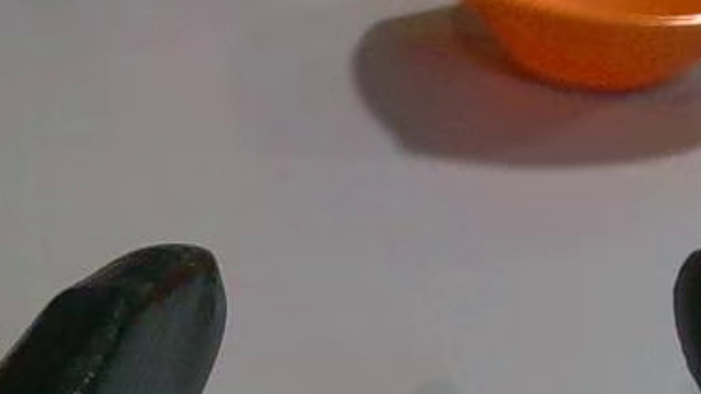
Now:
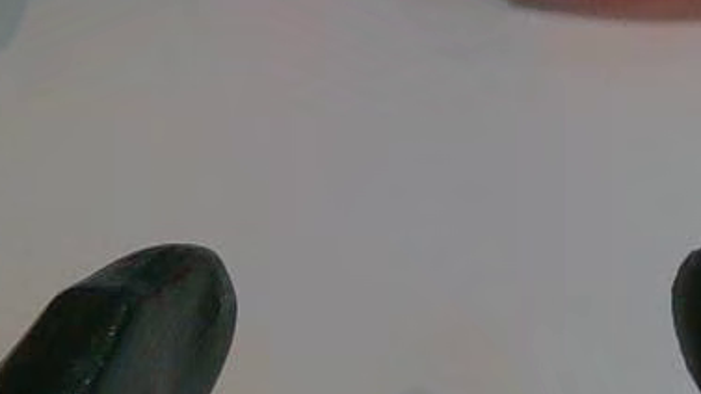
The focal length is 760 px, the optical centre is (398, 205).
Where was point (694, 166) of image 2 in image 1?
out of view
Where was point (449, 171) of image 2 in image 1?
out of view
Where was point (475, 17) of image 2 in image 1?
[357, 176]
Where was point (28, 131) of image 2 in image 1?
out of view
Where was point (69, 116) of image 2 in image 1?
out of view
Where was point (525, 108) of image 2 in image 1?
[417, 353]
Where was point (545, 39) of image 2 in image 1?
[444, 211]
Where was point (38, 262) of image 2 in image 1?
out of view
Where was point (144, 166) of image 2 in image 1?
out of view
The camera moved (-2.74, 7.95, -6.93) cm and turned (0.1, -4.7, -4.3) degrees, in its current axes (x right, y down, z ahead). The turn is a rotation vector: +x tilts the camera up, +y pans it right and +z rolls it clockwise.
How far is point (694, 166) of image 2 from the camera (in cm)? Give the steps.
Same point in image 1: out of view, so can't triangulate
Depth ~ 25.0 cm
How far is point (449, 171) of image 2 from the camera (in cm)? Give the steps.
Same point in image 1: out of view, so can't triangulate
Depth ~ 24.5 cm
